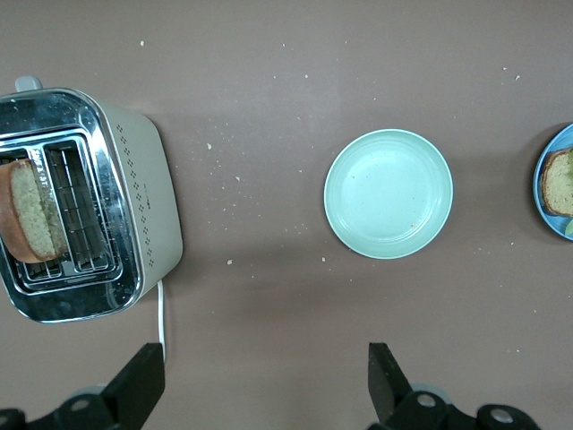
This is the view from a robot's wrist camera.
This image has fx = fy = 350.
For the next grasp on the blue plate @ (x=389, y=188), shift left or shift right?

Right.

Determine whether the toast slice @ (x=32, y=233) is positioned to the right of the gripper in the frame.

No.

What move in the plane normal to the approach direction makes the tool tip face the toaster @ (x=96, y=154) head-on in mm?

190 mm left / 111 mm up.

From the fingertips, how far forward (along the gripper axis) is the toast slice @ (x=32, y=233) in mm?

176 mm.

